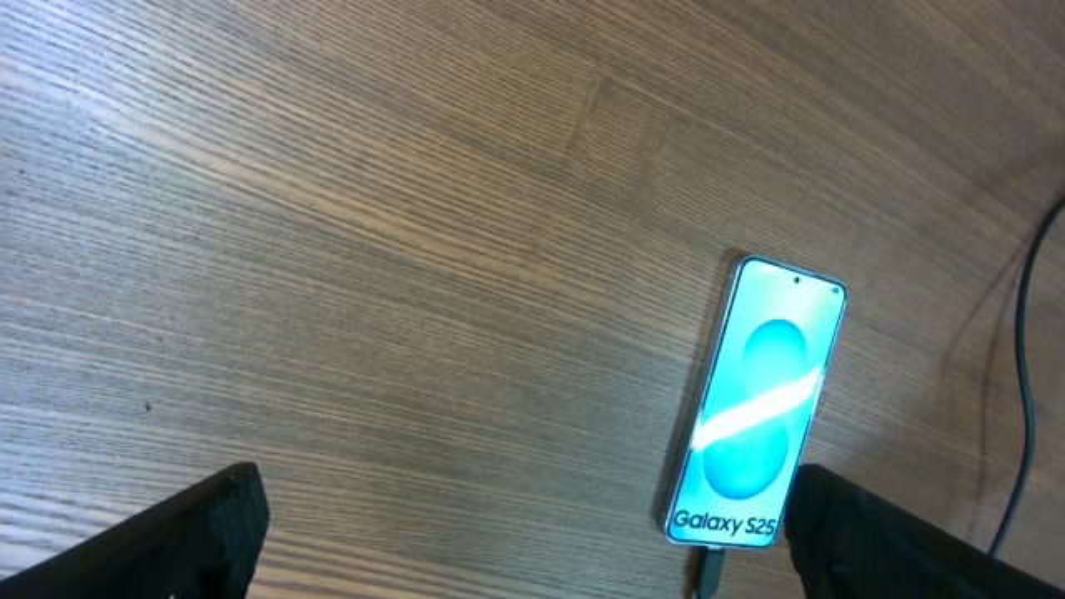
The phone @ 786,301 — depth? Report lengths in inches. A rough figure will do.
10 inches
